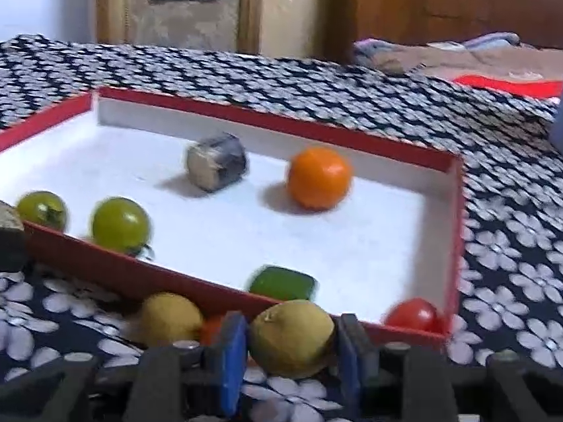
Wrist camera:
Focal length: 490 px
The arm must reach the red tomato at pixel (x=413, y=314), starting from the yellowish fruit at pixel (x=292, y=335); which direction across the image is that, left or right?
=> Right.
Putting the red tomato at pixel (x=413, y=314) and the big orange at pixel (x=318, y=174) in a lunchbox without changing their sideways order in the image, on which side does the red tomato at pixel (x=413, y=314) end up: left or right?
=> Right.
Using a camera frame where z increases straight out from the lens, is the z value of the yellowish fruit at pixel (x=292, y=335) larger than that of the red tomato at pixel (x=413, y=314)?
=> No.
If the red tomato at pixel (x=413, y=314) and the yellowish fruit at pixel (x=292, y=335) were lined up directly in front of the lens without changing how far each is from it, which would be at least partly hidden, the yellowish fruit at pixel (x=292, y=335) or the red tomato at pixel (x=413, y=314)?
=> The red tomato.
